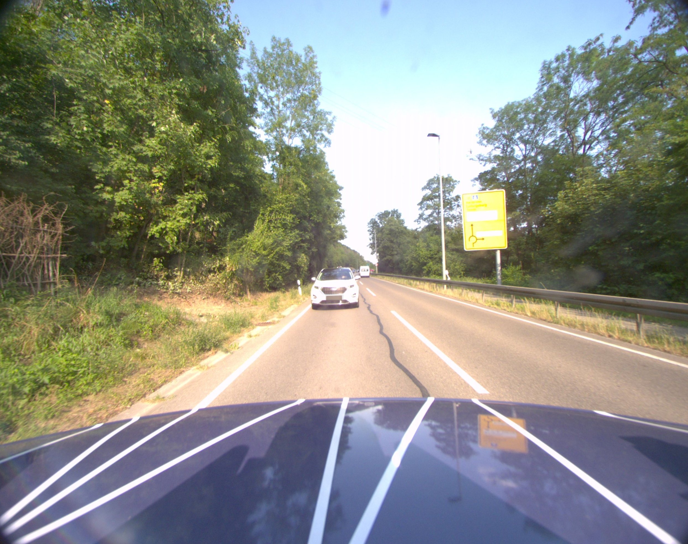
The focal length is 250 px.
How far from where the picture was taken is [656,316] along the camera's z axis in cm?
471

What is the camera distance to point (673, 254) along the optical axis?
7374mm

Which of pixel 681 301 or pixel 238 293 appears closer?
pixel 681 301

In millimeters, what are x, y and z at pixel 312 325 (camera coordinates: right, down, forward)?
(-970, 1651, 7792)

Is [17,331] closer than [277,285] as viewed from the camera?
Yes

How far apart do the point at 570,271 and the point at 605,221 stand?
83.9 inches

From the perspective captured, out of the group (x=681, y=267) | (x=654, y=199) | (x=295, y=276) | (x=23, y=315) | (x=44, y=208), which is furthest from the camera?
(x=295, y=276)

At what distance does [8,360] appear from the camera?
3566mm

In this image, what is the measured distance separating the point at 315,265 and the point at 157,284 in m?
16.3

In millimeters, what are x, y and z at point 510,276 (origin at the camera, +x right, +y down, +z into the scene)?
(14070, 408, 21125)

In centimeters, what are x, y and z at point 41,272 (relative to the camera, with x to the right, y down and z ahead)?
(-783, 1, 657)

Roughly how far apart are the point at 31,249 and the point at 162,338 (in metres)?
2.66

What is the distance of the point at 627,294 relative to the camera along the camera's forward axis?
8189 mm

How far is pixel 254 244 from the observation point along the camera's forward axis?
11609mm

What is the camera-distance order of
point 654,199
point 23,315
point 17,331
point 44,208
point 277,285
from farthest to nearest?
point 277,285 > point 654,199 > point 44,208 > point 23,315 > point 17,331

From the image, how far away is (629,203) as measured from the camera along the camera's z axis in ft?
26.8

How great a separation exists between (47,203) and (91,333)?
12.4ft

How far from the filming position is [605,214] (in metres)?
9.04

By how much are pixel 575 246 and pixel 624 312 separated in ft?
21.5

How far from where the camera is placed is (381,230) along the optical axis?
72.1 m

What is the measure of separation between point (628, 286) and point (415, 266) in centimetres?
2611

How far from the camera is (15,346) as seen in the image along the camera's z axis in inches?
146

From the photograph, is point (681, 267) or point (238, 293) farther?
point (238, 293)
